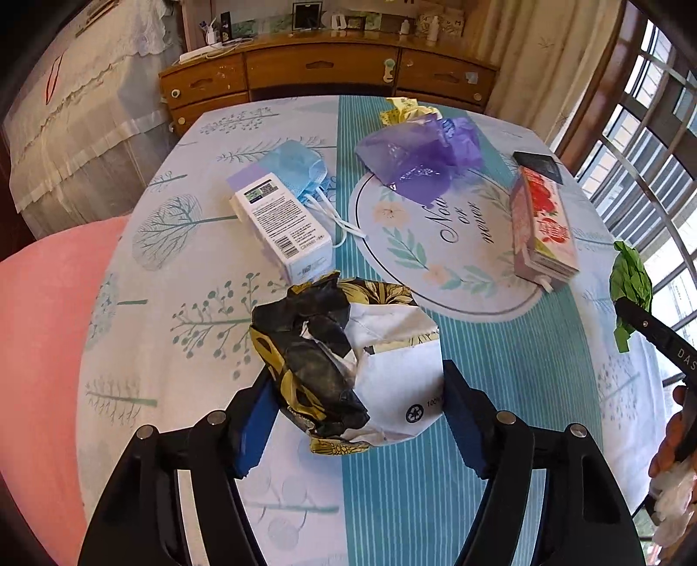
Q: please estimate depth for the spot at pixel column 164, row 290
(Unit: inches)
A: Its depth is about 7.0 inches.
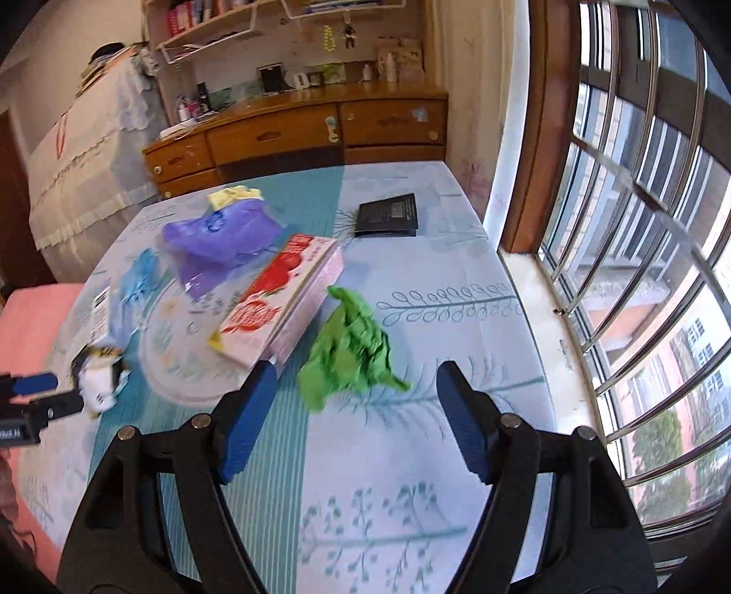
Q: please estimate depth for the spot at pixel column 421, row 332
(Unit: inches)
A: Its depth is about 9.0 inches.
